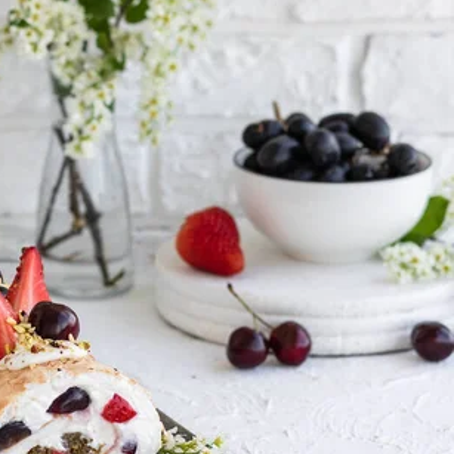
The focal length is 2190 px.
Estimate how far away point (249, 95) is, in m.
1.460
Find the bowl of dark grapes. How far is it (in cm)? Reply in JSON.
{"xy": [330, 184], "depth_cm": 130.0}
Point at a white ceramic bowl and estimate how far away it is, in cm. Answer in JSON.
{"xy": [331, 212], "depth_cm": 130.8}
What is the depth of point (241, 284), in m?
1.306
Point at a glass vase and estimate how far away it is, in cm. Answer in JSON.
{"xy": [85, 221], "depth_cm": 137.2}
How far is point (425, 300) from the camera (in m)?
1.296
